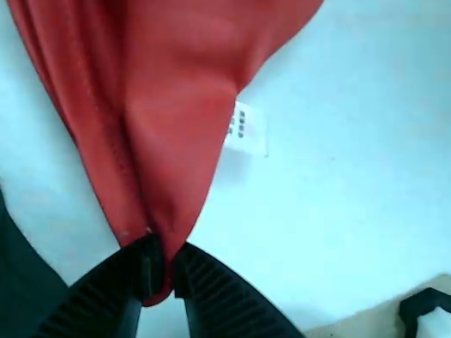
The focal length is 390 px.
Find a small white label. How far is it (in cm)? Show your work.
Location: (243, 128)
Opposite edges: (244, 152), (255, 111)
Size in the image = √((255 - 244)² + (152 - 111)²) = 42 px
Real size ≈ 1.4 cm
Distance = focal length × real size / size in the image = 390 × 1.4 / 42 = 13.0 cm
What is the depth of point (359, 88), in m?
0.124
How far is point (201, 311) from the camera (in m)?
0.095
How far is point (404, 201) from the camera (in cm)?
14.0
